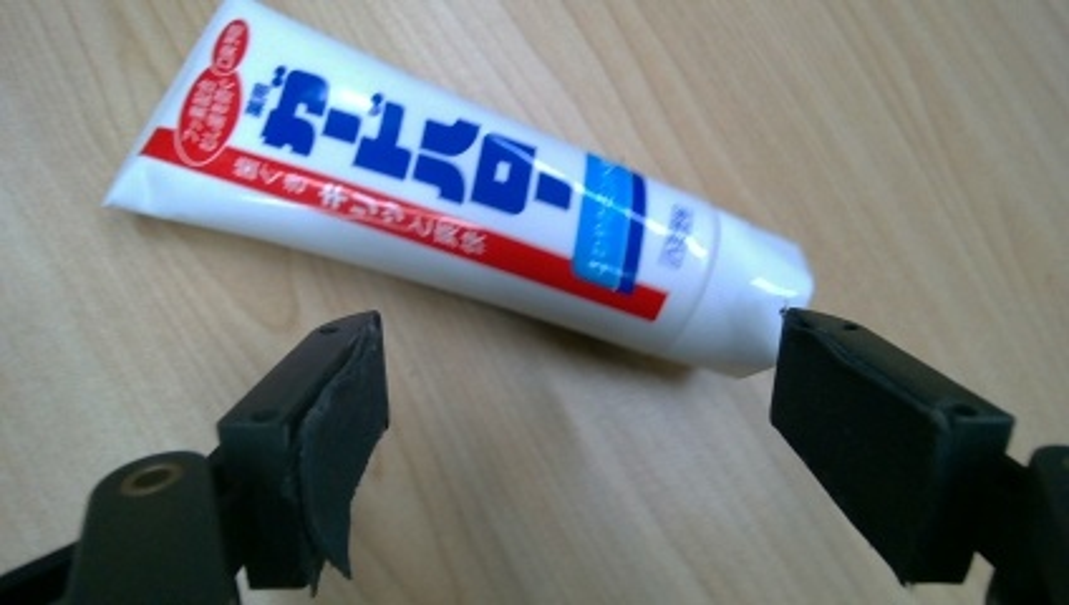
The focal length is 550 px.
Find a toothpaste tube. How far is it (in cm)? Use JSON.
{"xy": [306, 152], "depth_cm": 11.3}
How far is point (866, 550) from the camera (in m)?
0.159
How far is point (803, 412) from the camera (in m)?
0.088
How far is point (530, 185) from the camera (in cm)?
11.5
